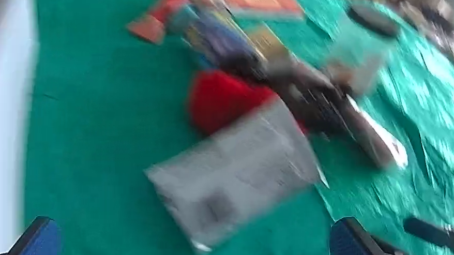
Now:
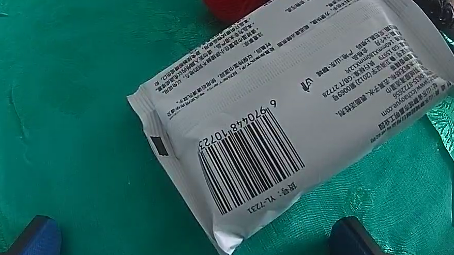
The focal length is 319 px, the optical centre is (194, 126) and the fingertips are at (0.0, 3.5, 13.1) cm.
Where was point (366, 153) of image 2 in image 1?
[273, 211]
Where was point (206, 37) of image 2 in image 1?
[192, 139]
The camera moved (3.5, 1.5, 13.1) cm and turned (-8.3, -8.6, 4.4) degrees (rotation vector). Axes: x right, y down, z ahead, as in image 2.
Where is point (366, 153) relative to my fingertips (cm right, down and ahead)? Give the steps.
Same point in image 1: (273, 211)
Lens distortion: too large to triangulate
Depth ≈ 9.1 cm
Right of the camera ≈ 5.5 cm
Down from the camera ≈ 0.9 cm
From the fingertips = (right, down, depth) − fingertips = (5.5, 0.9, 9.1) − (0.0, 3.5, 13.1) = (5.5, -2.6, -4.0) cm
Between the fingers? no
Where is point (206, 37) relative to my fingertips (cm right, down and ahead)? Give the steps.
Same point in image 1: (192, 139)
Lens distortion: small
Without the rotation = (192, 139) rotated by (8.3, 8.6, -4.4) degrees = (240, 91)
Disparity in y = 91 − 37 = 54 px
Pixels from centre = 91 − 126 = -35 px
Depth = (focal length × move down − pixels from centre × move ahead) ÷ disparity = (319 × 1.5 − (-35) × 13.1) ÷ 54 = (478.5 − (-458.5)) ÷ 54 = 937 ÷ 54 = 17.4 cm
Right of the camera ≈ 0.7 cm
Down from the camera ≈ -5.0 cm
From the fingertips = (right, down, depth) − fingertips = (0.7, -5.0, 17.4) − (0.0, 3.5, 13.1) = (0.7, -8.5, 4.3) cm
Between the fingers? no
